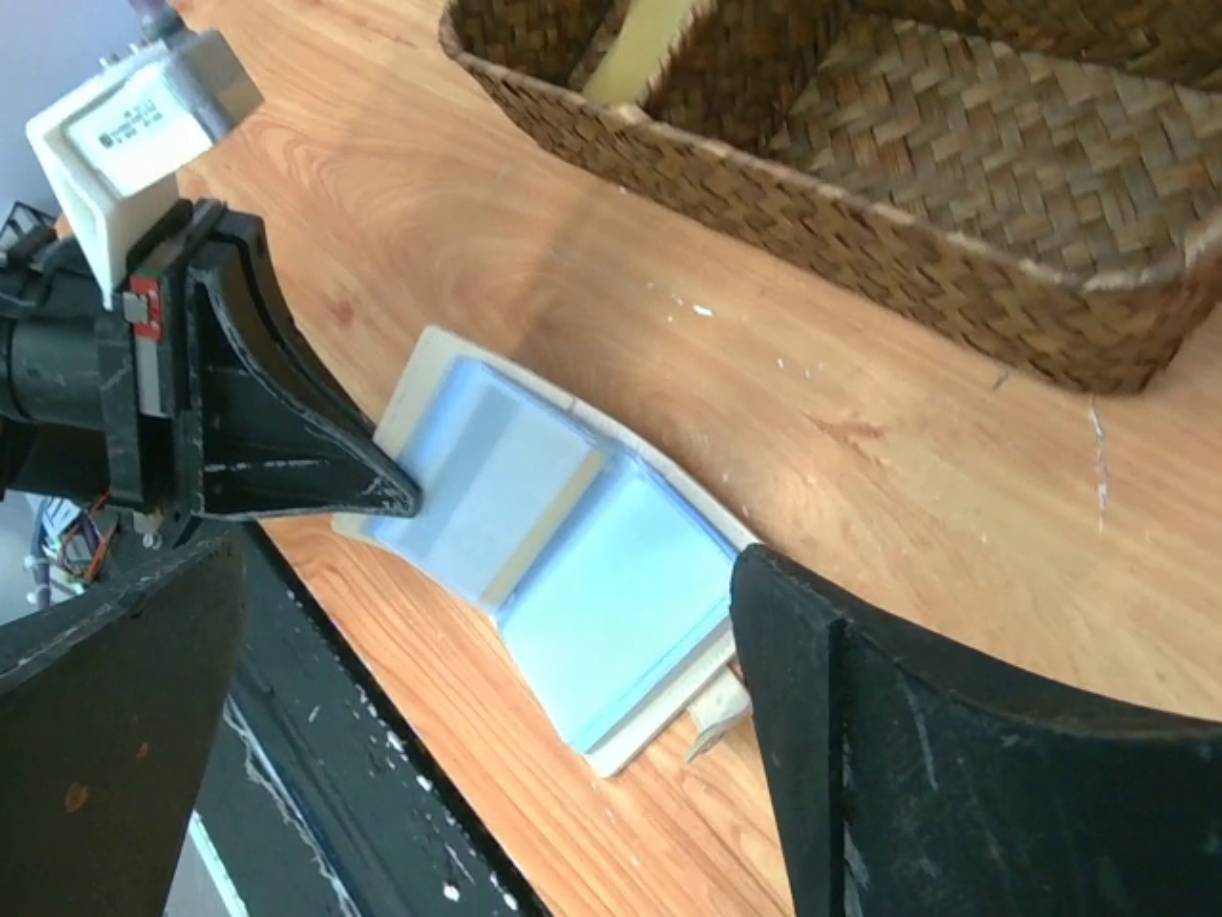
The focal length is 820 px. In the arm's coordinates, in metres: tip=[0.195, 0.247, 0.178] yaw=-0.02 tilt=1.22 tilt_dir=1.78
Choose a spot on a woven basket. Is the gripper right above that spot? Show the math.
Woven basket: pixel (1030, 163)
Going straight down, the gripper lands at: (756, 614)
Gap right in the image ≈ 0.101 m
Gap up in the image ≈ 0.136 m
Image right, in the arm's axes = (cos(yaw), sin(yaw)) = (cos(-0.02), sin(-0.02)) = (1.000, -0.020)
Image up, in the arm's axes = (-sin(yaw), cos(yaw)) = (0.020, 1.000)
Move = gap right × image right + gap up × image up = 0.101 × (1.000, -0.020) + 0.136 × (0.020, 1.000) = (0.104, 0.134) m
Target = tip + move = (0.195, 0.247) + (0.104, 0.134) = (0.299, 0.381) m
Length of the move = √(0.104² + 0.134²) = 0.170 m
Lined up (within 0.02 m)? 0.170 ≥ 0.02, so no
